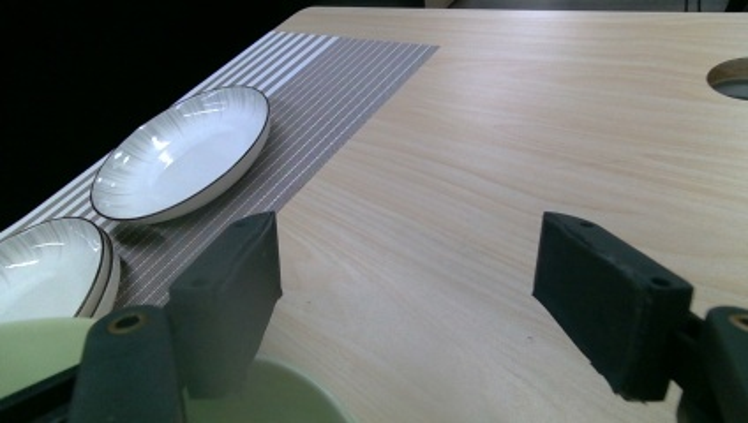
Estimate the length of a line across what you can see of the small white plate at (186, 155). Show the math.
Actual size ≈ 17.4 cm
Edge pixels: (101, 212), (267, 102)
Size in pixels = sqrt((267 - 101)^2 + (212 - 102)^2) = 199 px
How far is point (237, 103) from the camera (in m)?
0.402
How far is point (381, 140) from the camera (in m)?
0.325
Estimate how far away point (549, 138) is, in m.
0.270
